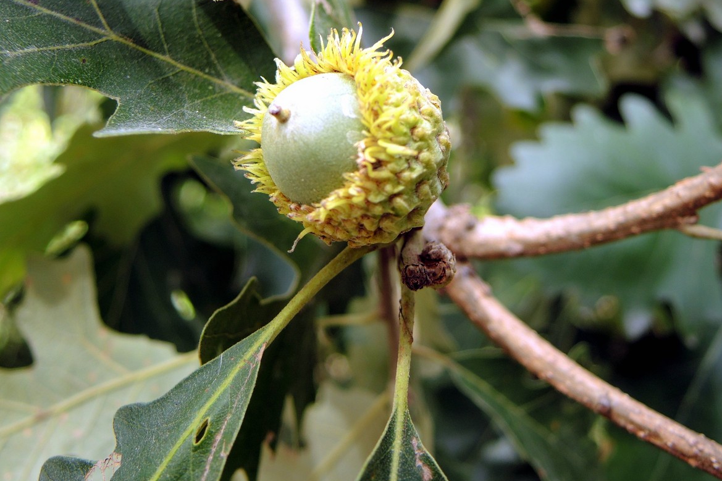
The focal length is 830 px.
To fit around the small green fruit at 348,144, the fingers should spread 2.8 centimetres.
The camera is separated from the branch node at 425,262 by 11.5 centimetres.
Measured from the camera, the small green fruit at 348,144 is 10.7 centimetres away.
